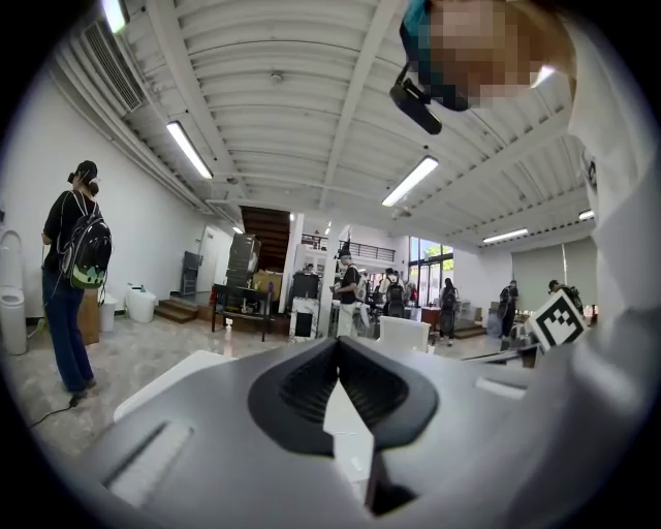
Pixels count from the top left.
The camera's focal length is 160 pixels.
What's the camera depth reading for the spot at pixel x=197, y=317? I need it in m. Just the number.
2.42

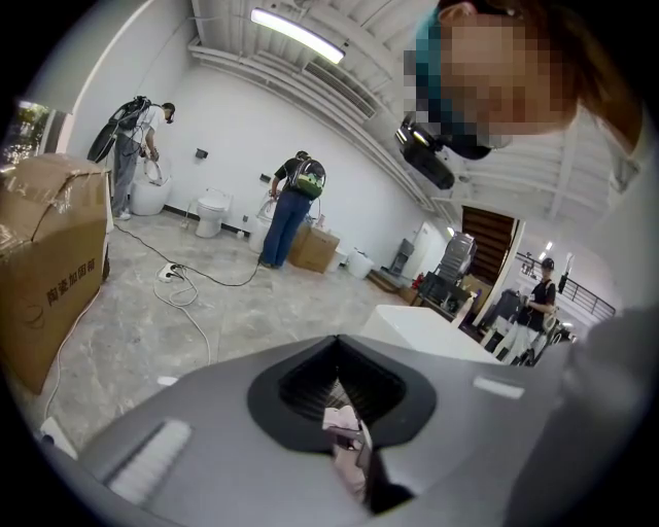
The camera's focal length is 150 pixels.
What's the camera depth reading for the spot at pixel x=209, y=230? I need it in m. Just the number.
1.65

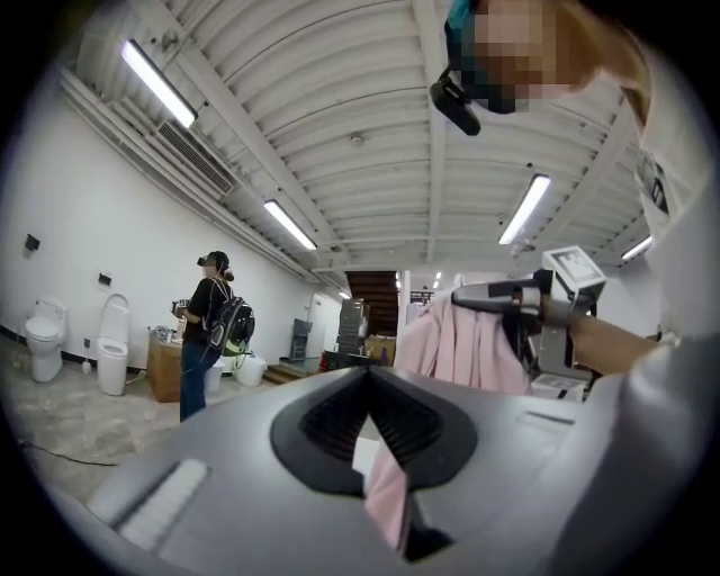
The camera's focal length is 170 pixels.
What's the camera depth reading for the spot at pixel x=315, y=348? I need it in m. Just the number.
4.85

